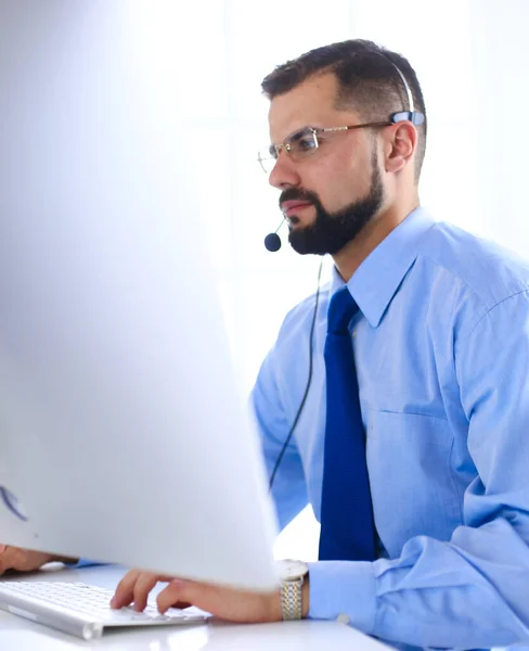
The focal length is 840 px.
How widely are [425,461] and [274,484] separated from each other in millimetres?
437

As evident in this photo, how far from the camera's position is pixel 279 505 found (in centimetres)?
161

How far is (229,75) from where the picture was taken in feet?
8.59

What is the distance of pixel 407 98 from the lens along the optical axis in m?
1.58

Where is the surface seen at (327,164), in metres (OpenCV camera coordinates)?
(0.11, -0.29, 1.48)

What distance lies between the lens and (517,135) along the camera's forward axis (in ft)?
8.51

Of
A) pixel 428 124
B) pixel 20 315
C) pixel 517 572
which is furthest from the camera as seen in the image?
pixel 428 124

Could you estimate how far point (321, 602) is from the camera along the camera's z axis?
36.9 inches

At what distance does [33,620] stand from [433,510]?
0.59 m

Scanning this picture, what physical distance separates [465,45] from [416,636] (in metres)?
2.12

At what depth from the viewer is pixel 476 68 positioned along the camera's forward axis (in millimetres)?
2598

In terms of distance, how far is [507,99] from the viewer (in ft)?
8.52

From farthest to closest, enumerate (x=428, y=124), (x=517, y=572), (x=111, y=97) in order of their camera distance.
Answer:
1. (x=428, y=124)
2. (x=517, y=572)
3. (x=111, y=97)

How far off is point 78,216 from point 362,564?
0.64 m

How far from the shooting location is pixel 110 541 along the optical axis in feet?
2.10

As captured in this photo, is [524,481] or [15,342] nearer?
[15,342]

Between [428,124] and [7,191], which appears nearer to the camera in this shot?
[7,191]

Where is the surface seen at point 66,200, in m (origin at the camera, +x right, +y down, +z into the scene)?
(-0.12, -0.07, 0.50)

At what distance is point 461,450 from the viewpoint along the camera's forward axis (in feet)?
3.99

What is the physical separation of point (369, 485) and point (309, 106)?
68 cm

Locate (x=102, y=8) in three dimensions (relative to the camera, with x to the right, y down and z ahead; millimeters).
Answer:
(-90, -175, 463)

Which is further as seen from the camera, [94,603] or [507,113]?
[507,113]

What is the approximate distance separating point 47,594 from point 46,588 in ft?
0.18
